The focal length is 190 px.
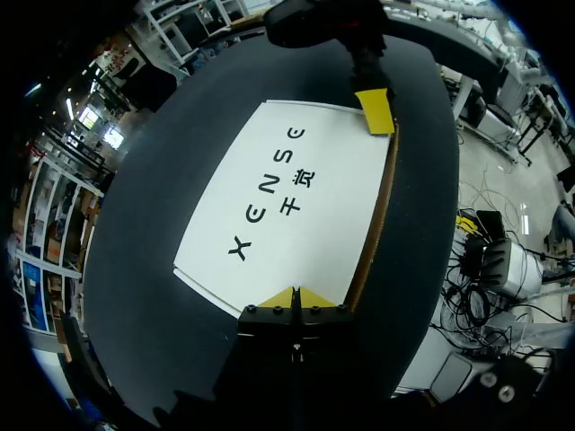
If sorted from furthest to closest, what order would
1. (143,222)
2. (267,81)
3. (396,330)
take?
(267,81), (143,222), (396,330)

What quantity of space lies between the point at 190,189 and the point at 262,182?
0.132 metres

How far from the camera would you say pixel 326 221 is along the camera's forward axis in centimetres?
12.6

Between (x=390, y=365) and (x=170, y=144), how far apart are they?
0.454 meters

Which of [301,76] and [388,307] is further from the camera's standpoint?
[301,76]

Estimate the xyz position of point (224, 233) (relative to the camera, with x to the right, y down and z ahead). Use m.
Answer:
(-0.060, 0.009, 0.151)

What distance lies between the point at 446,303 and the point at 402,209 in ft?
2.720

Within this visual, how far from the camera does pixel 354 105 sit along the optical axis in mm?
203

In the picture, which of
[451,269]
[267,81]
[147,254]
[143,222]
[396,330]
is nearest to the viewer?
[396,330]

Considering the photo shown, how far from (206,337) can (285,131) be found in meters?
0.225

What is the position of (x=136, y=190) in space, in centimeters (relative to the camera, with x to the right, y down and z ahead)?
(-31.5, -6.2, 27.1)

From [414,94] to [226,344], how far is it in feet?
1.305

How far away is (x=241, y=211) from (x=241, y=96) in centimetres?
24.7

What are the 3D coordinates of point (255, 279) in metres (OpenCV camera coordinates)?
(-0.029, 0.042, 0.130)

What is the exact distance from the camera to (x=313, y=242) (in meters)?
0.125

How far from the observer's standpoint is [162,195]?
0.237m

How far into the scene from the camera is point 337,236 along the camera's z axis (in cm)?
12.1

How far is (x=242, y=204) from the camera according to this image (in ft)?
0.505

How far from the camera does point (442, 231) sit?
0.136 metres

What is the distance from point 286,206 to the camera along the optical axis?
140mm

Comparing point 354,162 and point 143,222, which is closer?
point 354,162

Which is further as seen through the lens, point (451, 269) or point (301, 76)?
point (451, 269)

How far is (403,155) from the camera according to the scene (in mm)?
167
